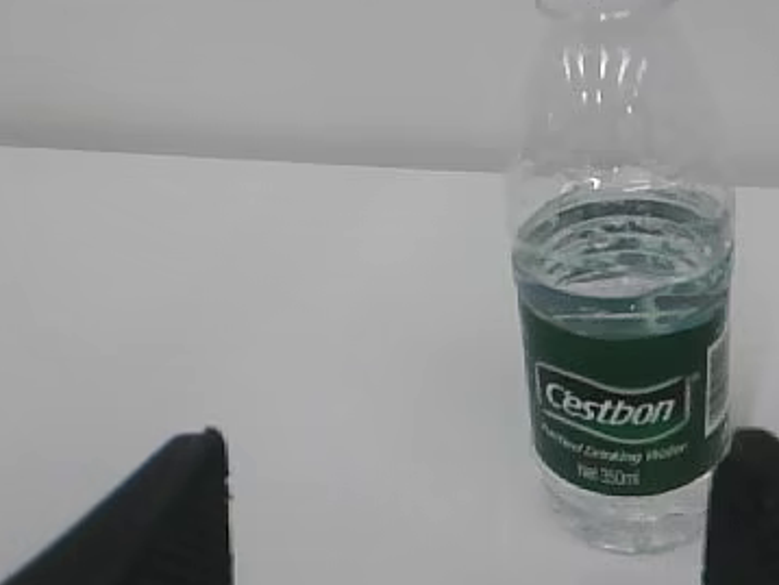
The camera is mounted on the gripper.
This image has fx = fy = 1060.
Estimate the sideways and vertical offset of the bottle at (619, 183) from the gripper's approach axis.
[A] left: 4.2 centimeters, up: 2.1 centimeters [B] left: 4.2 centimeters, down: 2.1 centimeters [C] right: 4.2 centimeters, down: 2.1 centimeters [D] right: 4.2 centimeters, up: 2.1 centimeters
[C]

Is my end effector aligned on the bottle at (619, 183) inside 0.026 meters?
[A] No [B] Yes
[A]

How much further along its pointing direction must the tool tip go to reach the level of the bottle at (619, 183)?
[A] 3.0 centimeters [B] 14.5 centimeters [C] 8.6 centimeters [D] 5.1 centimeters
[B]

